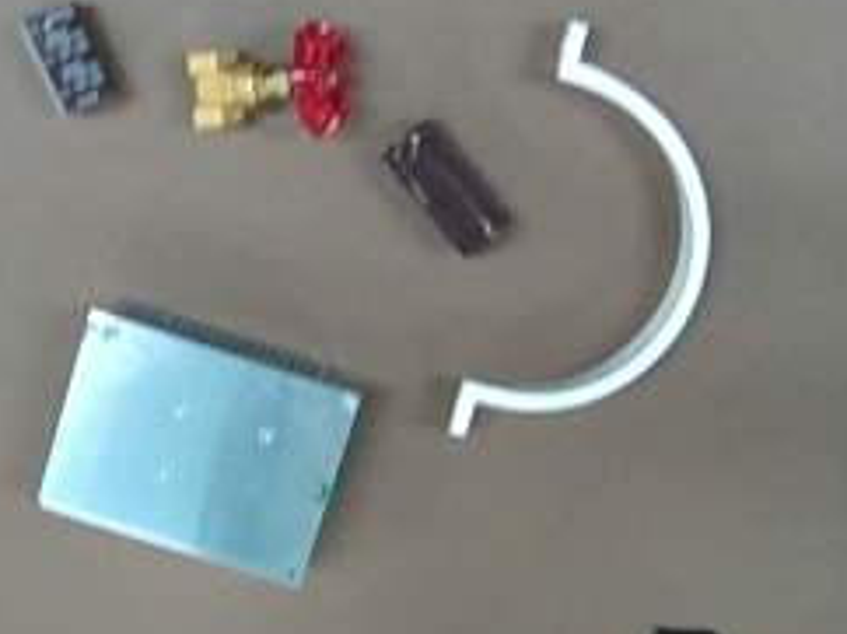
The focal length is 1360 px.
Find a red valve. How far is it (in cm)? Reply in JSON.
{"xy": [316, 50], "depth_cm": 60.0}
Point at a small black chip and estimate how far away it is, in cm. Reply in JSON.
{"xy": [68, 50], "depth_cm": 62.3}
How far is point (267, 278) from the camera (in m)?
0.65
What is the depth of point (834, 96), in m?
0.62
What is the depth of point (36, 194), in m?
0.66
